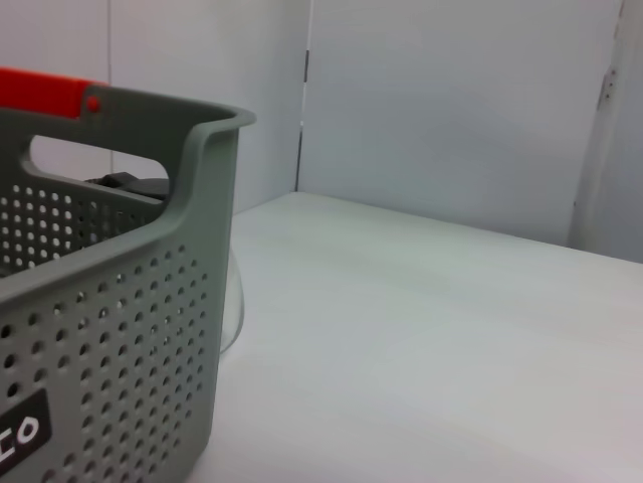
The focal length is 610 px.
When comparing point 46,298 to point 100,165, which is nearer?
point 46,298

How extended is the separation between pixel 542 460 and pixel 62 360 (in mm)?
288

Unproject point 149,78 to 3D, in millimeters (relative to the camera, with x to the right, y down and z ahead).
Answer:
(-157, -158, 586)

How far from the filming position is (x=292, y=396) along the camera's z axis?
40.8 centimetres

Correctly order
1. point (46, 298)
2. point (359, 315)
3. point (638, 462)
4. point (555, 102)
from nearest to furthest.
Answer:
point (46, 298), point (638, 462), point (359, 315), point (555, 102)

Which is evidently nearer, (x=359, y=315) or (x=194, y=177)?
(x=194, y=177)

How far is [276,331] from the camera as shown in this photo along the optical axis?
1.611 feet

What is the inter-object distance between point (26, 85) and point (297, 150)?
1.798 ft

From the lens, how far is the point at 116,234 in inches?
14.71

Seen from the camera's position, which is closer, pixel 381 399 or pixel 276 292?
pixel 381 399

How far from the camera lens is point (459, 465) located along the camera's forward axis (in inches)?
14.17

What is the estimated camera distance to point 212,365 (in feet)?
1.042

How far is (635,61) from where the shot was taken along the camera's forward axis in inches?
28.43

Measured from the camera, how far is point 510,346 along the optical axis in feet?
1.650

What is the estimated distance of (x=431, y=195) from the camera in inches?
33.46

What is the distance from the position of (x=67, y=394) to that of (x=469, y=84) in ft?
2.280

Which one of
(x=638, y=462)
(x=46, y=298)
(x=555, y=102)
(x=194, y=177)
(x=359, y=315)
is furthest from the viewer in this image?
(x=555, y=102)

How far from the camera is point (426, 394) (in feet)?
1.394

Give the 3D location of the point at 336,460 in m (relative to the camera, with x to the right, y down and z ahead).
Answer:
(0.012, 0.124, 0.355)

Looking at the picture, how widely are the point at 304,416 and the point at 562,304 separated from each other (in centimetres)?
32.2

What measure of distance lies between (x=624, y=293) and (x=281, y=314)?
366 millimetres

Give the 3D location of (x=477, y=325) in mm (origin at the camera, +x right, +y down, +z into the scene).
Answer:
(142, 70, 535)

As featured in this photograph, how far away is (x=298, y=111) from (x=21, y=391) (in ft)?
2.378
